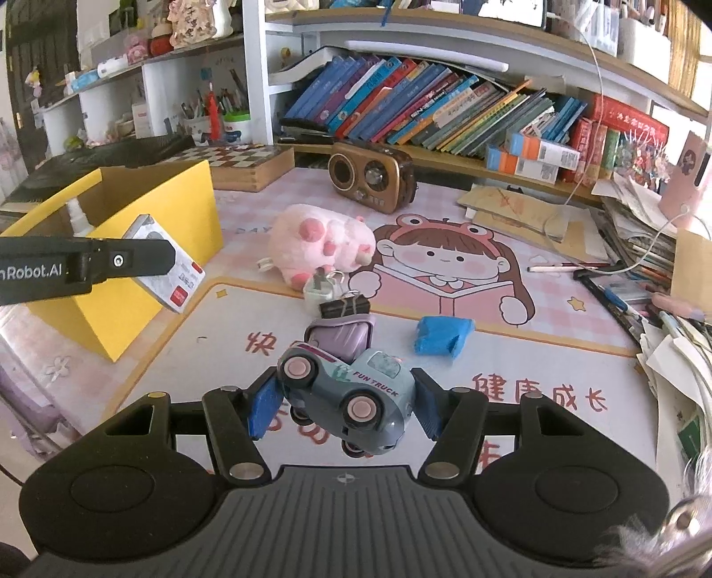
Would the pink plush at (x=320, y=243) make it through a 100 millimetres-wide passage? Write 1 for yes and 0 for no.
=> 1
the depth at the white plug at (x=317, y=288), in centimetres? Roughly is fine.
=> ~30 centimetres.
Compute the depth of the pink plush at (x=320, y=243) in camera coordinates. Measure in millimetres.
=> ~309 millimetres.
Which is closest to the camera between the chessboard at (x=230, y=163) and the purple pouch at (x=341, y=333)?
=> The purple pouch.
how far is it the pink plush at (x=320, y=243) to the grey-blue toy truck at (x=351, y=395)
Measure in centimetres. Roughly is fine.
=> ~22 centimetres.
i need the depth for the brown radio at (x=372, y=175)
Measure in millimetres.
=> ~445 millimetres.
